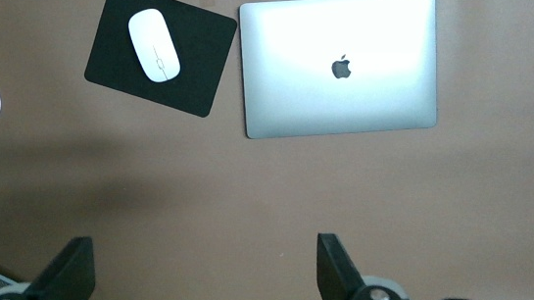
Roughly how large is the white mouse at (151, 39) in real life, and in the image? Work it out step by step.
Actual span ≈ 11.3 cm
Edges: (141, 11), (166, 81)
Apparent span = √((166 - 141)² + (81 - 11)²) = 74 px
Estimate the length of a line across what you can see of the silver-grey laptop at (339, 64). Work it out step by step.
Actual span ≈ 30.1 cm
Edges: (243, 71), (435, 59)
Apparent span = √((435 - 243)² + (71 - 59)²) = 192 px
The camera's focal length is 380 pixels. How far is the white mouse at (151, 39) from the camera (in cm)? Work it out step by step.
Distance = focal length · actual span / apparent span = 380 · 11.3 / 74 = 58.0 cm
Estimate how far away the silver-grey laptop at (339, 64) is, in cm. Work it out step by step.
Distance = focal length · actual span / apparent span = 380 · 30.1 / 192 = 59.6 cm
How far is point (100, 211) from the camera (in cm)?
62.6
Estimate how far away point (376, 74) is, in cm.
59.3
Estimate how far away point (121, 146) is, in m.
0.615
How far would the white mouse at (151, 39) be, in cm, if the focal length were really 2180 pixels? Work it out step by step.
Distance = focal length · actual span / apparent span = 2180 · 11.3 / 74 = 332.9 cm
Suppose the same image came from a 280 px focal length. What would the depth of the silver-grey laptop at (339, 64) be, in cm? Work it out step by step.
Distance = focal length · actual span / apparent span = 280 · 30.1 / 192 = 43.9 cm
